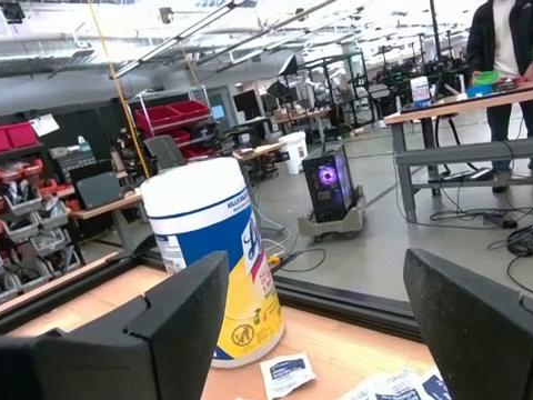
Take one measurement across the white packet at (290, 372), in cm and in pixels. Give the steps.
True size: about 5.1 cm
Opposite edges: (263, 382), (310, 366)
Size in the image = sqrt((310 - 263)^2 + (382 - 366)^2) = 50 px
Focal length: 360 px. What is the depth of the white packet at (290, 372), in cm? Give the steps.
Depth = focal length * true size / size in the image = 360 * 5.1 / 50 = 36.7 cm
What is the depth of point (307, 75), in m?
4.79
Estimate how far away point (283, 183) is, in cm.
427.7
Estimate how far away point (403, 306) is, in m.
0.40
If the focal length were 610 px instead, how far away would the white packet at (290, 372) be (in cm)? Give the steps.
Depth = focal length * true size / size in the image = 610 * 5.1 / 50 = 62.2 cm
